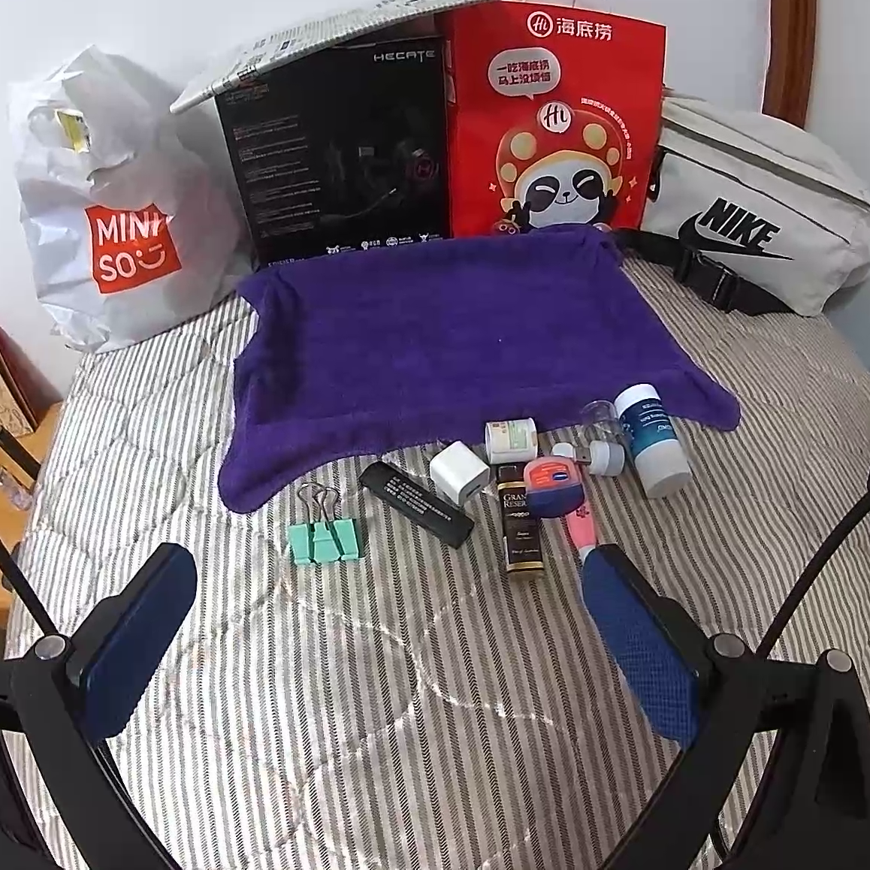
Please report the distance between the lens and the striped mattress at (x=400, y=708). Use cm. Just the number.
21.4

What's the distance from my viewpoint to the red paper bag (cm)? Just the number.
34.0

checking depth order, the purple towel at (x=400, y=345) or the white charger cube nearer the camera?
white charger cube

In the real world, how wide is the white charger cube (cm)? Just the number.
3.3

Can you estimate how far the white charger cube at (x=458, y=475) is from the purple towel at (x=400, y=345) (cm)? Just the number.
14.6

